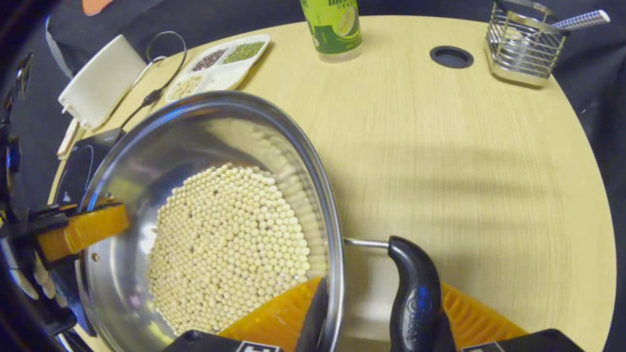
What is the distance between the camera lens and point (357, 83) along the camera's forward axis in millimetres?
265

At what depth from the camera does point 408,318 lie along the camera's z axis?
0.283ft

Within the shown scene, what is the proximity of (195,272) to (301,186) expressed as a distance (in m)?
0.122

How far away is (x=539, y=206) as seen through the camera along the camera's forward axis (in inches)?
5.94

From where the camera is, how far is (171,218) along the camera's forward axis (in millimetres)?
229

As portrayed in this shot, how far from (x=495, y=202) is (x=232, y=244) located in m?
0.208

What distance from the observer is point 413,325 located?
0.083 metres

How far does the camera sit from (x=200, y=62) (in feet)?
1.287

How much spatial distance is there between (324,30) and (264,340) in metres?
0.314

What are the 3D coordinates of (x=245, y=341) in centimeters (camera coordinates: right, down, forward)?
(-2.7, 6.1, 7.1)

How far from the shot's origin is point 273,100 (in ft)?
0.945

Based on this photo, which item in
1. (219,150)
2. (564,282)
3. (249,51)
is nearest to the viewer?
(564,282)

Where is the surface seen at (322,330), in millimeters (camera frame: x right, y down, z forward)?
(1, 74, 96)

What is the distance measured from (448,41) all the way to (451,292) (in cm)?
35.0

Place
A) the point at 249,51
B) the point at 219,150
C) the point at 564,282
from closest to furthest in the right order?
the point at 564,282 < the point at 219,150 < the point at 249,51

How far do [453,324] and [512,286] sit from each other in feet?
0.329

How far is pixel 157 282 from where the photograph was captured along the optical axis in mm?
199

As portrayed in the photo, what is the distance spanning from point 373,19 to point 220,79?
25.6cm

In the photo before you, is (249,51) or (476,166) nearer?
(476,166)

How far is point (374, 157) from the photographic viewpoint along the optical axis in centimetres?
21.2

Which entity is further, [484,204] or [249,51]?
[249,51]

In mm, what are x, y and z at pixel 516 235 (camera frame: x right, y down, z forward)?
(148, 46, 146)
